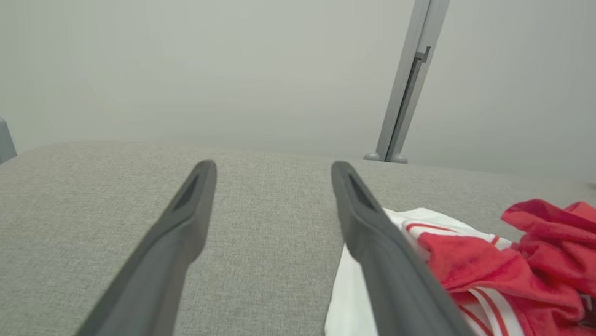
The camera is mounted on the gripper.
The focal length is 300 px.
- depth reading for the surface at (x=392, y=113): 70.3 cm
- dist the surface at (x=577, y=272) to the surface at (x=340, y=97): 53.8 cm
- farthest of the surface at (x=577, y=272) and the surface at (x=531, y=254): the surface at (x=531, y=254)
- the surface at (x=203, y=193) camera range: 8.8 cm
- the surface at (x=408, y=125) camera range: 71.8 cm
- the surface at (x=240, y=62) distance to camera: 63.4 cm
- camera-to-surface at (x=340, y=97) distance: 67.6 cm
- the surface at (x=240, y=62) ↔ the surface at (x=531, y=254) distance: 58.1 cm
